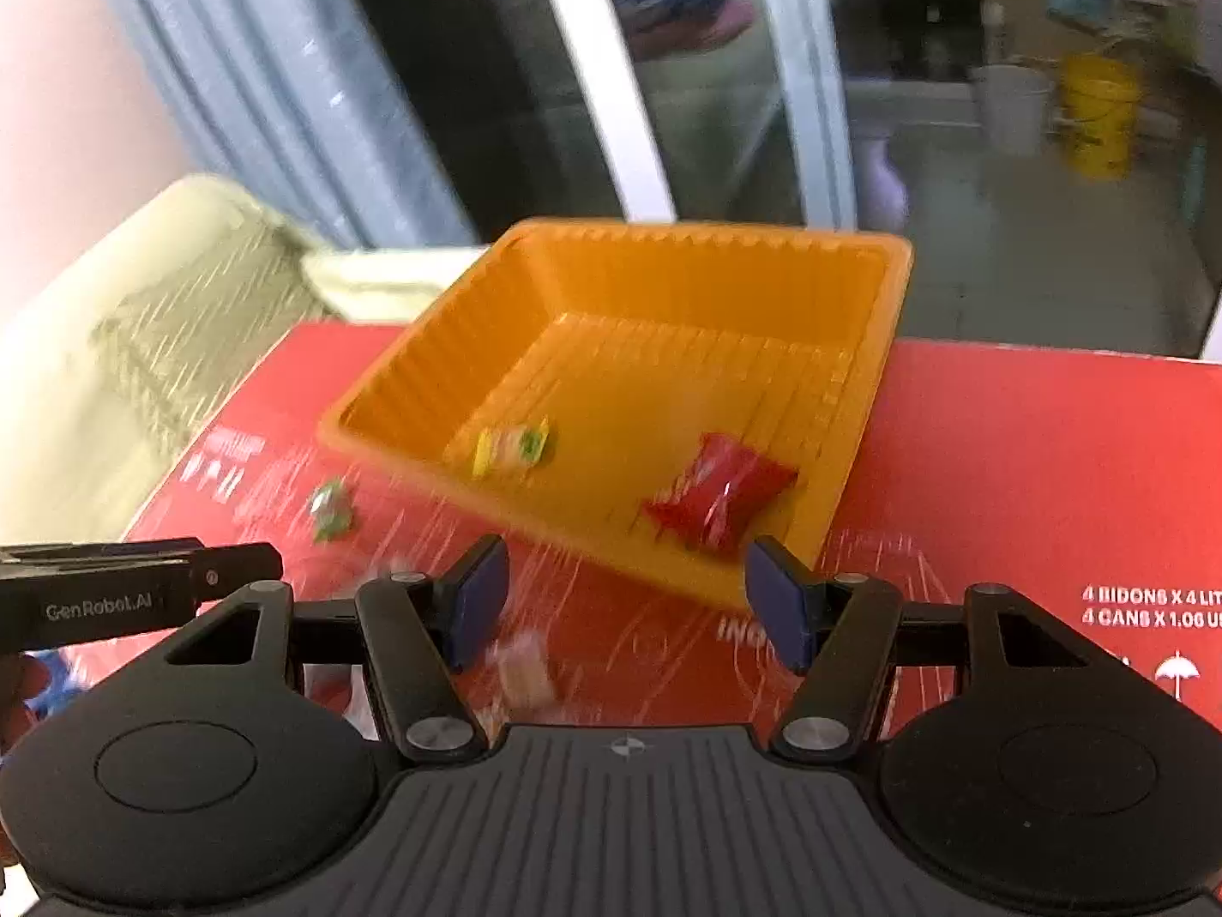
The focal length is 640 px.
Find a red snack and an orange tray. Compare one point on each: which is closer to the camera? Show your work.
Red snack: at (719, 497), depth: about 27.1 cm
Orange tray: at (680, 256), depth: about 37.5 cm
Comparison: 27.1 < 37.5
Closer to the camera: red snack
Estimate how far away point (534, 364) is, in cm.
42.5
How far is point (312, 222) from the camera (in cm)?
119.7
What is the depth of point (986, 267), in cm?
109.1
